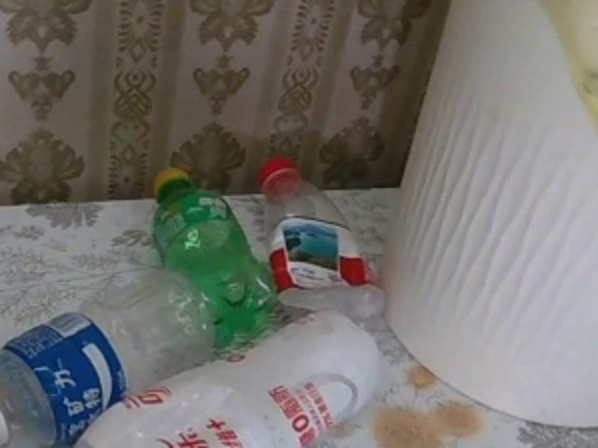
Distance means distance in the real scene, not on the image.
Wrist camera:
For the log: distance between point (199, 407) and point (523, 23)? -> 10.2 inches
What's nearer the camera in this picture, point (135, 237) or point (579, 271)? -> point (579, 271)
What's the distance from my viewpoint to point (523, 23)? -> 16.4 inches
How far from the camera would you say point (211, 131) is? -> 25.8 inches
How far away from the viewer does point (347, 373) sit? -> 18.1 inches
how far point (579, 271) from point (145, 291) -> 9.7 inches
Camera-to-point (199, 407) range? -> 16.3 inches
